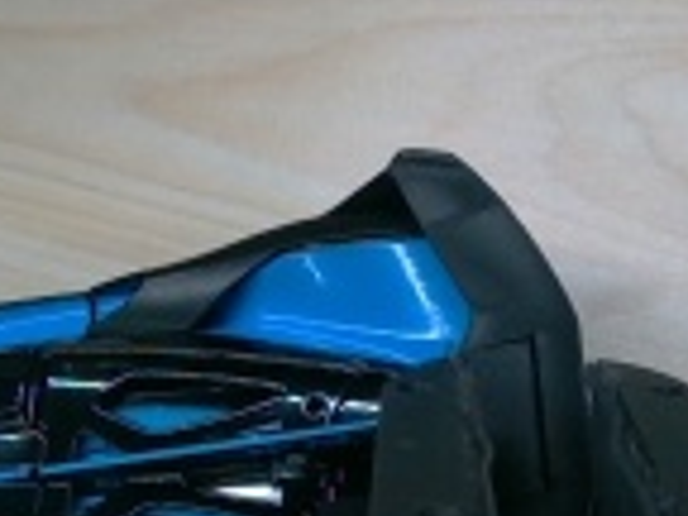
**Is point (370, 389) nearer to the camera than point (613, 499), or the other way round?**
point (613, 499)

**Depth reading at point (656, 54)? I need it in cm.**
16.6 centimeters

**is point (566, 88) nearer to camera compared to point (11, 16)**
yes

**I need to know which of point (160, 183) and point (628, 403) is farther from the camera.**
point (160, 183)

